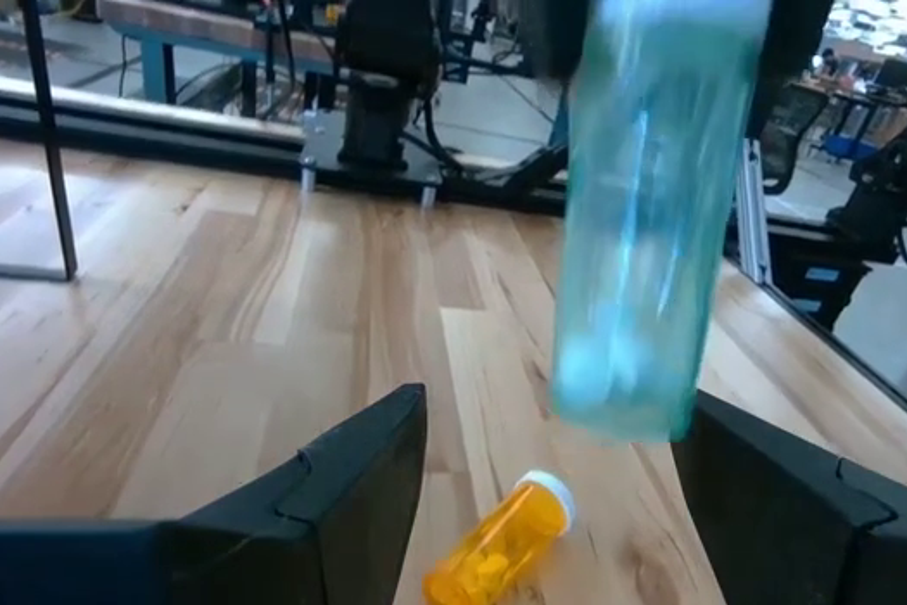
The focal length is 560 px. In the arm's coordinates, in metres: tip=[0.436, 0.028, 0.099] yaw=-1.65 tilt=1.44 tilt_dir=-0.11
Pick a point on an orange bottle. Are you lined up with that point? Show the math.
Orange bottle: pixel (503, 552)
Going straight down, the gripper lands at: (559, 413)
Offset right in the picture ≈ 0.009 m (measured in the arm's xy plane; from this camera angle, the point appears left of the landing spot)
Offset up in the picture ≈ 0.053 m (measured in the arm's xy plane; from this camera angle, the point appears below the landing spot)
Picture right, in the arm's axes = (cos(yaw), sin(yaw)) = (cos(-1.65), sin(-1.65)) = (-0.079, -0.997)
Picture up, in the arm's axes = (-sin(yaw), cos(yaw)) = (0.997, -0.079)
Move = offset right × picture right + offset up × picture up = 0.009 × (-0.079, -0.997) + 0.053 × (0.997, -0.079) = (0.052, -0.013) m
Target = tip + move = (0.436, 0.028) + (0.052, -0.013) = (0.488, 0.015) m
Distance to move = √(0.052² + (-0.013)²) = 0.054 m
Lined up (within 0.02 m)? 0.054 ≥ 0.02, so no
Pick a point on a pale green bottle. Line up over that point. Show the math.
Pale green bottle: pixel (645, 225)
Going straight down, the gripper lands at: (559, 413)
Offset right in the picture ≈ 0.002 m
Offset up in the picture ≈ -0.010 m (measured in the arm's xy plane; from this camera angle, the point appears above the landing spot)
Picture right, in the arm's axes = (cos(yaw), sin(yaw)) = (cos(-1.65), sin(-1.65)) = (-0.079, -0.997)
Picture up, in the arm's axes = (-sin(yaw), cos(yaw)) = (0.997, -0.079)
Move = offset right × picture right + offset up × picture up = 0.002 × (-0.079, -0.997) + (-0.010) × (0.997, -0.079) = (-0.010, -0.001) m
Target = tip + move = (0.436, 0.028) + (-0.010, -0.001) = (0.426, 0.027) m
Distance to move = √((-0.010)² + (-0.001)²) = 0.010 m
Lined up before the move (within 0.02 m)? 0.010 < 0.02, so yes
